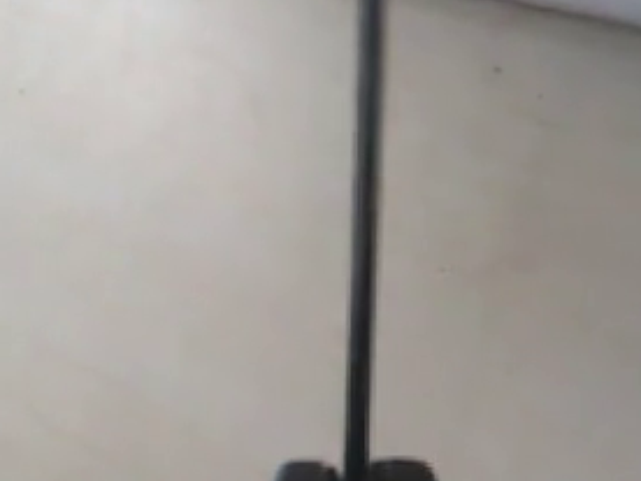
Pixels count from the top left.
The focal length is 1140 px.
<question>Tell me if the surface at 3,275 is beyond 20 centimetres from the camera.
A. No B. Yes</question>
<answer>B</answer>
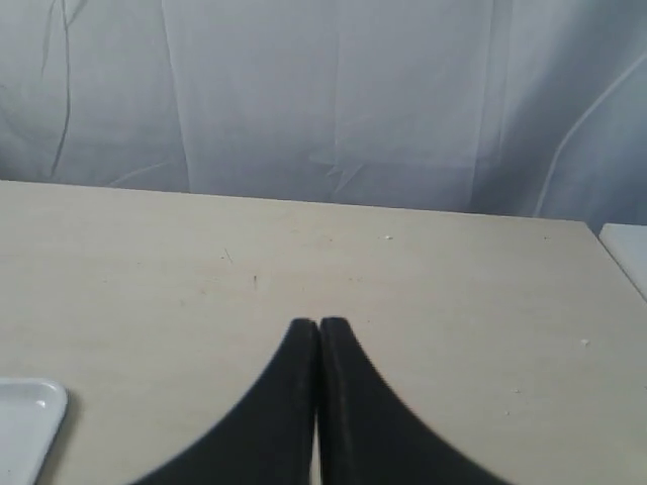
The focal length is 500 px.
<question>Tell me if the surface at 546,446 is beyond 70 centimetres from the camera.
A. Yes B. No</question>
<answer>B</answer>
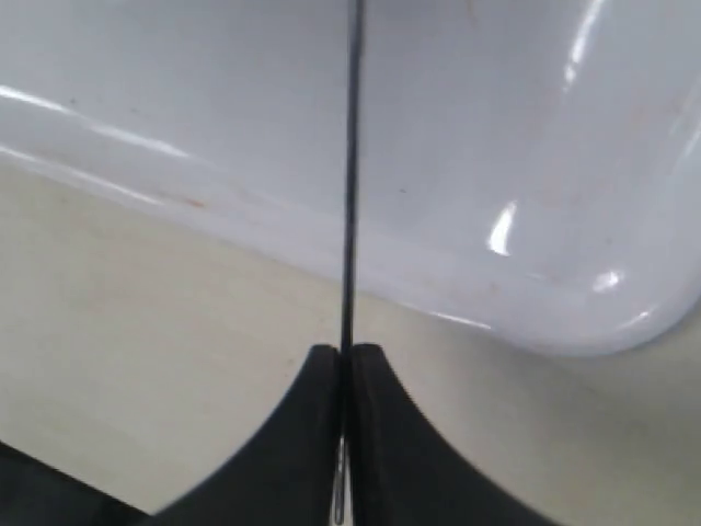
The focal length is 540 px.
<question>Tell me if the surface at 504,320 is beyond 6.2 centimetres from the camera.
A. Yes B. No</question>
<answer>A</answer>
